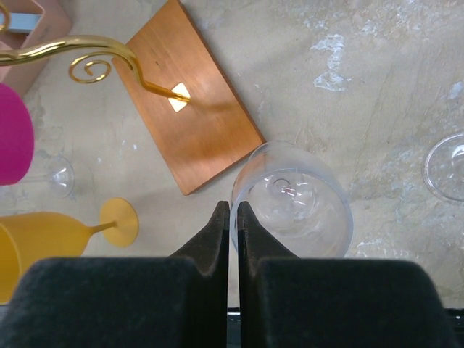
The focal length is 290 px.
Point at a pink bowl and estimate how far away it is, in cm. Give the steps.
Location: (17, 130)
Opposite edges: (17, 93), (17, 182)
Size in pixels = 182 - 93 = 89 px
Real size ≈ 6.8 cm
Distance from the camera = focal length × real size / size in pixels = 290 × 6.8 / 89 = 22.2 cm
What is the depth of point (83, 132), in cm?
43.5
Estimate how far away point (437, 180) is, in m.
0.269
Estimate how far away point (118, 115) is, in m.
0.406
